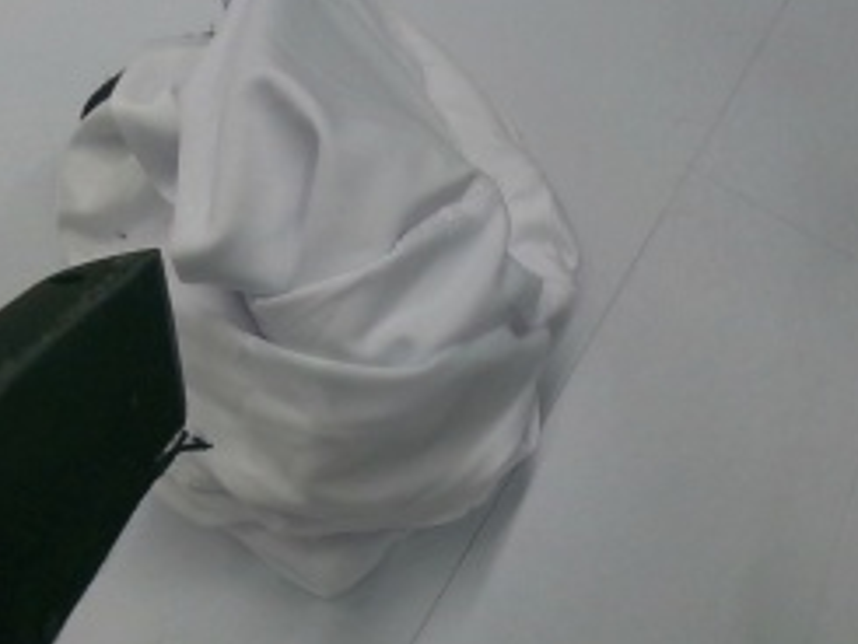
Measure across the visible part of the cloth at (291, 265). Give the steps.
Real size ≈ 11.7 cm
Edges: (114, 93), (506, 473)
Size in pixels = √((506 − 114)² + (473 − 93)²) = 546 px
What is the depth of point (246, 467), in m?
0.149
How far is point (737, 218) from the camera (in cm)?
28.1
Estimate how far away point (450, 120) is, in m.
0.217
